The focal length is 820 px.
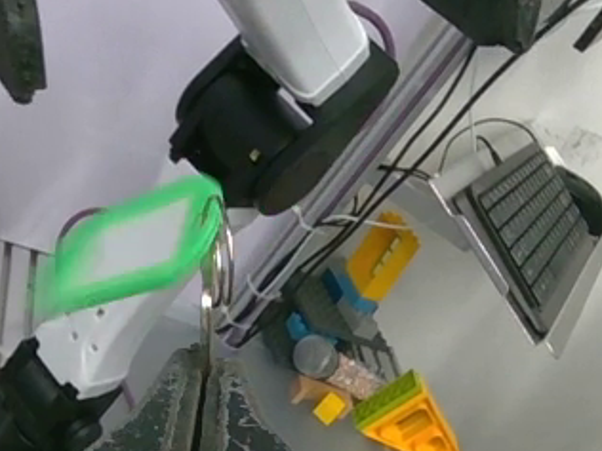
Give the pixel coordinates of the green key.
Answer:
(130,244)

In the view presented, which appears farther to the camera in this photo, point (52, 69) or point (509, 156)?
point (509, 156)

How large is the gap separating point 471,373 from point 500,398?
0.365 feet

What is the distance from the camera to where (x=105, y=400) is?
2.039 ft

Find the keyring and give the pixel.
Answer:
(220, 265)

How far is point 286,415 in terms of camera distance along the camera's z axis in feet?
3.13

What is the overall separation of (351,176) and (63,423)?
0.41 m

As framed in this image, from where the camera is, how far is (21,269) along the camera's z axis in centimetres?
88.1

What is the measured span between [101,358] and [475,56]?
0.47 metres

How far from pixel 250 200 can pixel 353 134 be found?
7.7 centimetres

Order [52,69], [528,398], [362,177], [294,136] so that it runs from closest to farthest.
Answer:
[294,136], [52,69], [362,177], [528,398]

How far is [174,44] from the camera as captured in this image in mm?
803

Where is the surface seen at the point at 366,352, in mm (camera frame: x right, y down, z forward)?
(84, 167, 1076)

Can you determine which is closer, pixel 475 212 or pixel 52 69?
pixel 475 212

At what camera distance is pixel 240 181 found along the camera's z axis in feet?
1.69

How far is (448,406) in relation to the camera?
1.53 meters

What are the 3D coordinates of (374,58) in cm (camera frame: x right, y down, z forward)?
(4.3, -10.0, 50.5)

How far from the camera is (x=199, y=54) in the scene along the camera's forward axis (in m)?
0.81

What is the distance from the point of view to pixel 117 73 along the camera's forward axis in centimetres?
80.6
